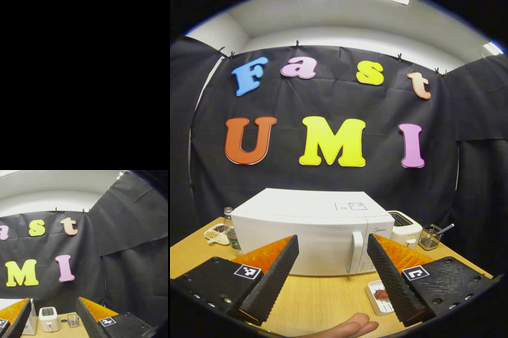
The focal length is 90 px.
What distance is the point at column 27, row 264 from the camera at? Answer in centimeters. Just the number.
80.4
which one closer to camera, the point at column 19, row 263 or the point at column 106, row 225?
point at column 19, row 263
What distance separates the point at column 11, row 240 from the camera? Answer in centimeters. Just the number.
78.5
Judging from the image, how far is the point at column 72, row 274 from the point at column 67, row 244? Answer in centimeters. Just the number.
38.6
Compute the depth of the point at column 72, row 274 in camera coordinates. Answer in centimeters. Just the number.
94.9
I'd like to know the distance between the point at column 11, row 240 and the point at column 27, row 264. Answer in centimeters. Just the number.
39.2
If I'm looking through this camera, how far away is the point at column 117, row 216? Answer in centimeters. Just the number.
81.8
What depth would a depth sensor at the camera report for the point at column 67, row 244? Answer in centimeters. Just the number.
102.9
